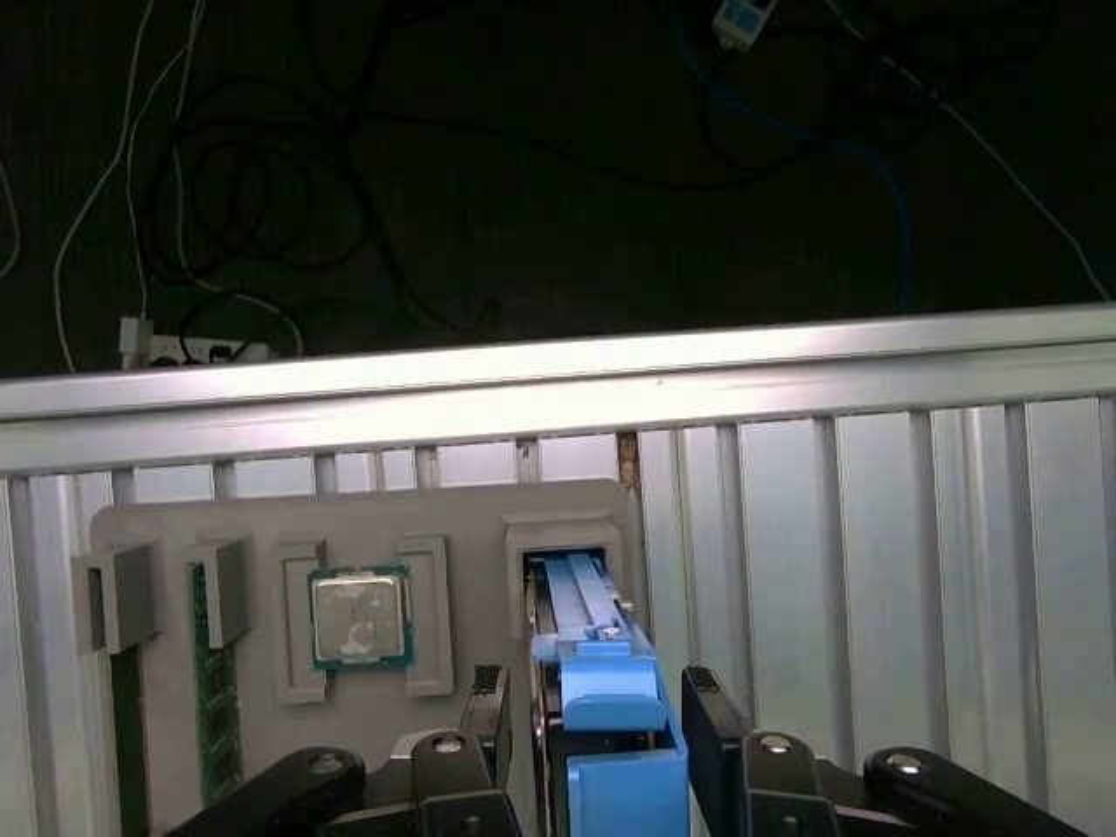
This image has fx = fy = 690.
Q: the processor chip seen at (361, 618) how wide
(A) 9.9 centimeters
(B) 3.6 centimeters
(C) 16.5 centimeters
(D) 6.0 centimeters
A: B
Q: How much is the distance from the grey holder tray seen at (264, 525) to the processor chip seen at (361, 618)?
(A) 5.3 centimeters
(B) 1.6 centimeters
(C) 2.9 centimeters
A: A
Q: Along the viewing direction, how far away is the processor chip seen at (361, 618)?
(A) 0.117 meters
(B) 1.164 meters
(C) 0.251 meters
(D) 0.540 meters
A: C
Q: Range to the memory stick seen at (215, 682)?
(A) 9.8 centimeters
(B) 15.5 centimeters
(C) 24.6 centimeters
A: C
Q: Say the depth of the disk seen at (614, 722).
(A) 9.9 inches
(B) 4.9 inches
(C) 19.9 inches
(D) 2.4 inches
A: B
